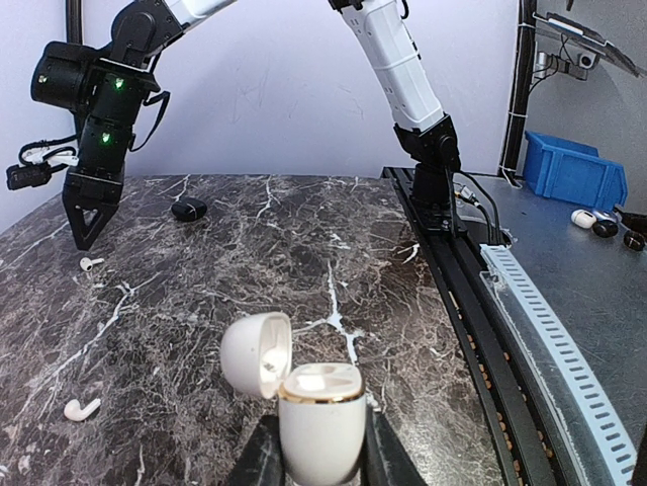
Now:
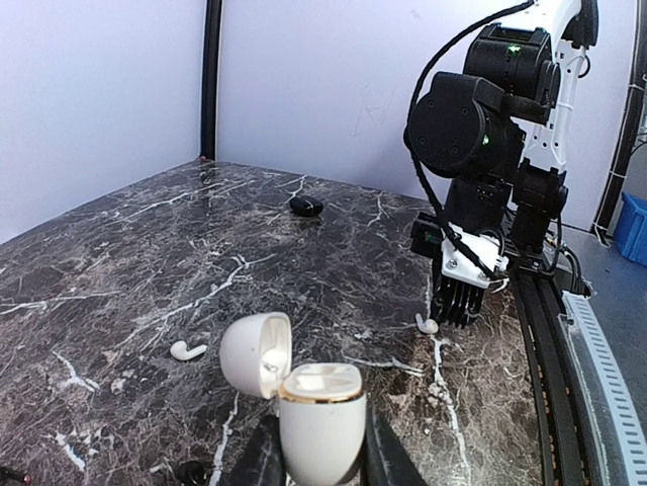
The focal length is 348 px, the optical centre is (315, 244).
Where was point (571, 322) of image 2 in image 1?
[496, 278]
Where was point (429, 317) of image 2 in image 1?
[335, 308]
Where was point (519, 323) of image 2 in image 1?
[438, 292]
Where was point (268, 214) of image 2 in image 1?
[151, 227]
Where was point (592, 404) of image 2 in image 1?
[538, 366]
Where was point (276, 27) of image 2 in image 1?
hidden
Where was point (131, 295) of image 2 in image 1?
[21, 354]
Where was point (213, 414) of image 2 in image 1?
[121, 477]
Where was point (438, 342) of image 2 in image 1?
[350, 336]
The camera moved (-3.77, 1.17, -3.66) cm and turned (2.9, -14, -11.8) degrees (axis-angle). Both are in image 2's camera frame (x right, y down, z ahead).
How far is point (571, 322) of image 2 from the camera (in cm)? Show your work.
Match in image 1: (496, 278)
Lens distortion: too large to triangulate
Estimated depth ~ 33.4 cm
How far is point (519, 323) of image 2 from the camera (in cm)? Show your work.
Match in image 1: (438, 292)
Lens distortion: too large to triangulate
Estimated depth ~ 34.2 cm
